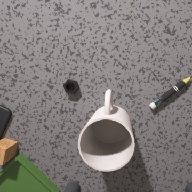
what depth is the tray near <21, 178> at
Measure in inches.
15 in

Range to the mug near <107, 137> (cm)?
34 cm

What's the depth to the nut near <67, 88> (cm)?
33 cm

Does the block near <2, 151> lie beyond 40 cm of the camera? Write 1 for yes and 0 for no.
0

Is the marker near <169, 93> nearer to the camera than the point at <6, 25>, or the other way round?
the marker near <169, 93>

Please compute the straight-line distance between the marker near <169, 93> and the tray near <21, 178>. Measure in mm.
360 mm

